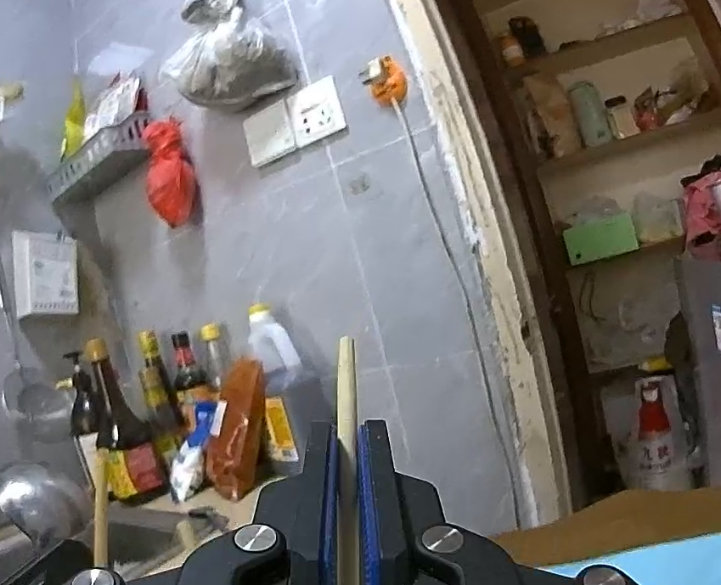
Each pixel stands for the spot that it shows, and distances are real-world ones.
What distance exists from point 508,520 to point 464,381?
0.698 feet

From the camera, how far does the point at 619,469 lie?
167.0 cm

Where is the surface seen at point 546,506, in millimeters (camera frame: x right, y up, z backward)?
(261, -295, -651)

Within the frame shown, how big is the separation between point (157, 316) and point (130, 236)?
17.3cm

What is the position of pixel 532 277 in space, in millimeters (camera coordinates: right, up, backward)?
(249, 23, -728)

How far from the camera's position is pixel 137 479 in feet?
2.34

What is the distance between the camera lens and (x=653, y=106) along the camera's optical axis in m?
1.61

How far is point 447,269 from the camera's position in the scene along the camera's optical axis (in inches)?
26.75

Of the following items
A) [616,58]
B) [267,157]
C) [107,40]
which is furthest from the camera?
[616,58]

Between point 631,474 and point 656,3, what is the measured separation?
1668 mm

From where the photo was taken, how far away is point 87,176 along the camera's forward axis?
2.870ft

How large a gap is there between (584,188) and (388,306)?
1389 millimetres

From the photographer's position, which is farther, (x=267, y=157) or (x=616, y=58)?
(x=616, y=58)

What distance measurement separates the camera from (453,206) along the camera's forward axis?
67.0 cm

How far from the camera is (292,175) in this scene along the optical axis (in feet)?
2.53

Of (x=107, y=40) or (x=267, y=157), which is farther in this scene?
(x=107, y=40)

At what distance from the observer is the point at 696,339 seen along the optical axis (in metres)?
1.08

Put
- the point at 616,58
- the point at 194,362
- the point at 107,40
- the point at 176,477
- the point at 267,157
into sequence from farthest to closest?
1. the point at 616,58
2. the point at 107,40
3. the point at 194,362
4. the point at 267,157
5. the point at 176,477

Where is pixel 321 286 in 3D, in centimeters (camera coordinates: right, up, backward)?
(-5.7, 0.9, -76.7)

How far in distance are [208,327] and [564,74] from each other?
1.67 metres

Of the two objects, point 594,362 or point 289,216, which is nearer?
point 289,216

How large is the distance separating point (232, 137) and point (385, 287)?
36.1cm

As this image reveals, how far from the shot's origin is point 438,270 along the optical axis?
684 mm
